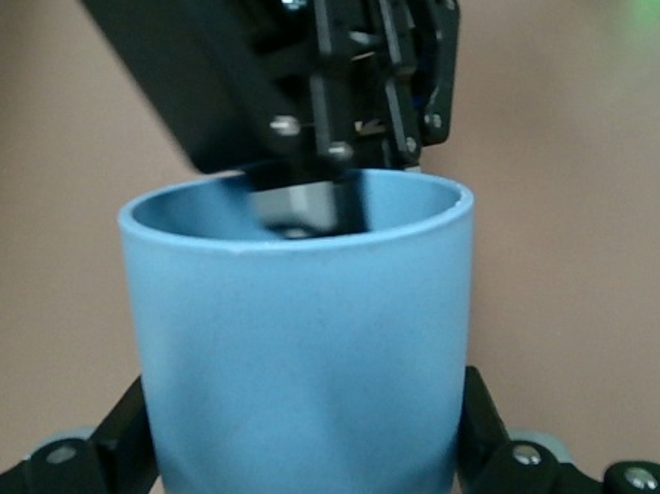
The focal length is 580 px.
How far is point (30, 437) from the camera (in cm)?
43.4
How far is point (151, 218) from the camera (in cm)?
12.7
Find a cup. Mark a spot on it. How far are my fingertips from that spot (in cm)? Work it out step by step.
Where the fingertips would meet: at (313, 385), depth ≈ 16.4 cm
Cup: at (301, 357), depth ≈ 9.6 cm
Forward = object depth - fingertip depth = 9.6 - 16.4 = -6.8 cm
Right of the fingertips ≈ 0.2 cm
Down from the fingertips ≈ -3.1 cm
Straight-line distance = sqrt(forward^2 + right^2 + down^2) = sqrt((-6.8)^2 + 0.2^2 + (-3.1)^2) = 7.5 cm
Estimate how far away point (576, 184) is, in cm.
59.4
